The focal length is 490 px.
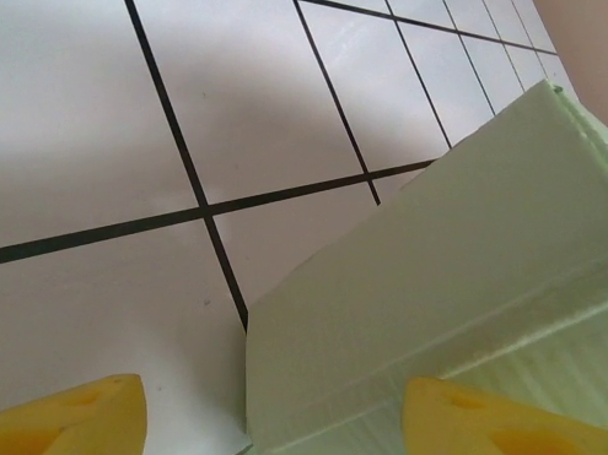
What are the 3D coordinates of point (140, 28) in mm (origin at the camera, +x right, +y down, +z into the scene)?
(-58, -71, 169)

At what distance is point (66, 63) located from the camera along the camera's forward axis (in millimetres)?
144

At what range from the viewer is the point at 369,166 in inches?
9.50

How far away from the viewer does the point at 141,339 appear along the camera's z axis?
13.3 cm

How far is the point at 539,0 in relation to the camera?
26.32 inches

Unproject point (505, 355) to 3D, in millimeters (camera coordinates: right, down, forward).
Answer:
(35, 23, 88)

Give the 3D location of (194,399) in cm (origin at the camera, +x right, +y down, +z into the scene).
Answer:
(-3.2, 5.0, 13.9)

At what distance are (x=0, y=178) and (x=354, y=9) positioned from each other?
0.751ft

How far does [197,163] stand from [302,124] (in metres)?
0.065

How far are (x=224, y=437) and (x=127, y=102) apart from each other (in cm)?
10.9

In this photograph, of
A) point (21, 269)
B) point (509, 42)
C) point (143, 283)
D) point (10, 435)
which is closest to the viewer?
point (10, 435)

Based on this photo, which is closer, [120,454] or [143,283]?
[120,454]

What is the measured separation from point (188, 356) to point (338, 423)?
0.052 meters

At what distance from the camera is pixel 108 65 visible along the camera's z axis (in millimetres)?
154

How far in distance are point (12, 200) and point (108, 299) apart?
3.6cm

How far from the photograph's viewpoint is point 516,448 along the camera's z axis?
0.075 meters

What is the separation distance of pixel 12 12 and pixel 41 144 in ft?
0.141

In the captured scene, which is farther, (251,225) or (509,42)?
(509,42)

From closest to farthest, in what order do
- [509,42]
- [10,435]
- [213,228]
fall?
1. [10,435]
2. [213,228]
3. [509,42]

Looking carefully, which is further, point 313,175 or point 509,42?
point 509,42

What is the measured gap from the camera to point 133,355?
5.12 inches

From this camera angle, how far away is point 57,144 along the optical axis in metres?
0.134

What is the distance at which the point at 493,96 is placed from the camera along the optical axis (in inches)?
15.76
